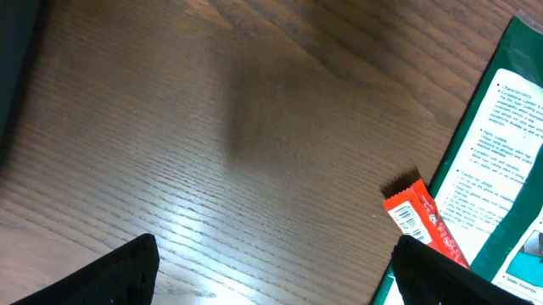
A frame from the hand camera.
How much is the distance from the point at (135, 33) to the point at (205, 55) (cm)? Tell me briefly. Approximately 4.9 cm.
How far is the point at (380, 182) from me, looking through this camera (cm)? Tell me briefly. I'd estimate 20.4 cm.
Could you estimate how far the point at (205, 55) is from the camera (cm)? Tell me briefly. That's 18.8 cm.
